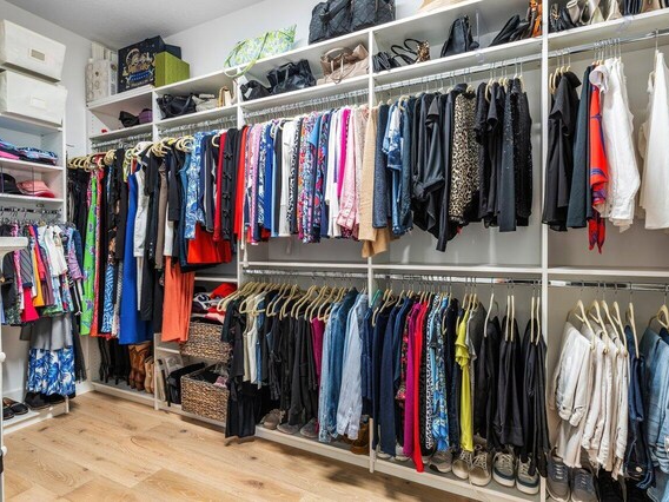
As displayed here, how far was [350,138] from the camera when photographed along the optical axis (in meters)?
2.09

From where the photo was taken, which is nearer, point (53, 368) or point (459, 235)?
point (459, 235)

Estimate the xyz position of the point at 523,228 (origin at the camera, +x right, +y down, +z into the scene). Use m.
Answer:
(1.02, -0.12, 2.12)

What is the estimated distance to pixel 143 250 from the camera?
2.72m

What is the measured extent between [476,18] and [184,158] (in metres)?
1.96

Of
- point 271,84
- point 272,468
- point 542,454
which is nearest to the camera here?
point 542,454

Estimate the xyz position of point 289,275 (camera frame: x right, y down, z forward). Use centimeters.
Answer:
(-31, 16, 266)

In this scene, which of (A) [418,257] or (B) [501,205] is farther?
(A) [418,257]

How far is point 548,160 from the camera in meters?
1.68

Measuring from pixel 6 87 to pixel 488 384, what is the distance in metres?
3.37

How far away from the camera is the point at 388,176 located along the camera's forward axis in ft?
6.51

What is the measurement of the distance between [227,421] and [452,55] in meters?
2.44

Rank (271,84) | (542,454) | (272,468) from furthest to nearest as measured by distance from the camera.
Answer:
1. (271,84)
2. (272,468)
3. (542,454)

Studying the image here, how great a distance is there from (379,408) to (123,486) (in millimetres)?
1379

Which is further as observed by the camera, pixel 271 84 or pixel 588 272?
pixel 271 84

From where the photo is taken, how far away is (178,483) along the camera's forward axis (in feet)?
6.71

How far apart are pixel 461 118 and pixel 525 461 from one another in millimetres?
1553

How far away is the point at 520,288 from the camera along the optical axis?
2.13 meters

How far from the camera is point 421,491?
201 centimetres

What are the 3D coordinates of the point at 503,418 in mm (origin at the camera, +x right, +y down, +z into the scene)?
(731, 726, 1698)

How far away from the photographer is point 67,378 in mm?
2806

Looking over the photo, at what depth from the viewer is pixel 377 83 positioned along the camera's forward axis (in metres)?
2.26

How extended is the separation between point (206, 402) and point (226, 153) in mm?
1628
